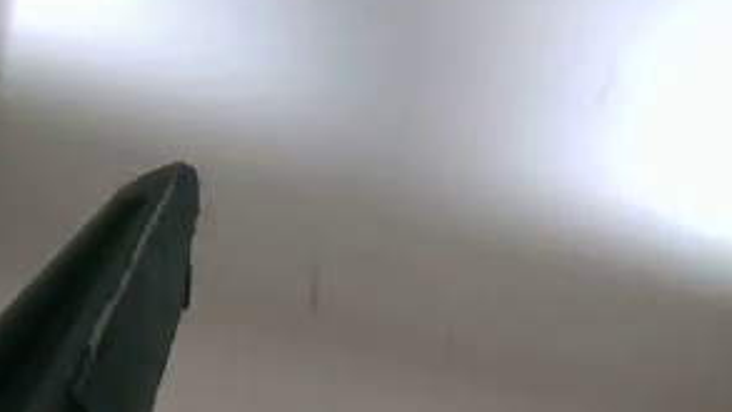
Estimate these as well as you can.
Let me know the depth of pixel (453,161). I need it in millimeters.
308 mm
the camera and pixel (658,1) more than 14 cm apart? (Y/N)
Y
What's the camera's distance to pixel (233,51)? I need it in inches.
11.9 in
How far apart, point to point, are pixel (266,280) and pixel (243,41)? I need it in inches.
3.6 in
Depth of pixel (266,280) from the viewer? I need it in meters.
0.322 m
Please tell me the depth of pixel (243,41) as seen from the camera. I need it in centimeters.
30.2 cm
